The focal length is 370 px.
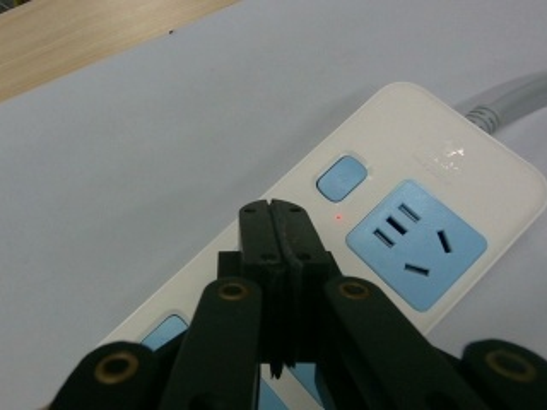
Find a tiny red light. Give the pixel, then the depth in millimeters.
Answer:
[339, 216], 133 millimeters

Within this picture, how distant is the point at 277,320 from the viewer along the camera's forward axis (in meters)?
0.08

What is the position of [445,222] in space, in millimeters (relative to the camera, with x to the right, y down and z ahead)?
(58, 6, 131)

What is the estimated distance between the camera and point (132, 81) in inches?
7.62

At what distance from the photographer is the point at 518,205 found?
0.432ft

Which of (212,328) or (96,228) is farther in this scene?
(96,228)

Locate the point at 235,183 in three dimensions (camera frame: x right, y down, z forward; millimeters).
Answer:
(-18, -10, 171)

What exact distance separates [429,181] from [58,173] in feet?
0.55

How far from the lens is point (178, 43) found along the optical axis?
0.658 ft

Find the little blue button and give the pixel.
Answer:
(341, 178)

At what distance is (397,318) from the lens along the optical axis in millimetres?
66

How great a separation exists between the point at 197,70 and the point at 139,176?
0.07m

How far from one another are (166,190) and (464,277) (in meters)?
0.12

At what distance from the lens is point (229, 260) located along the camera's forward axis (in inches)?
3.56

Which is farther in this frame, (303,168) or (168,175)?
(168,175)

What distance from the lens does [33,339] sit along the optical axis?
15.0 centimetres

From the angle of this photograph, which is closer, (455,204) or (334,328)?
(334,328)

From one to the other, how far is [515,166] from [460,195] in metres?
0.02

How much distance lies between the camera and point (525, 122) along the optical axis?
0.574 ft

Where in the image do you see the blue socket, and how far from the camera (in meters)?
(417,245), 0.129 meters
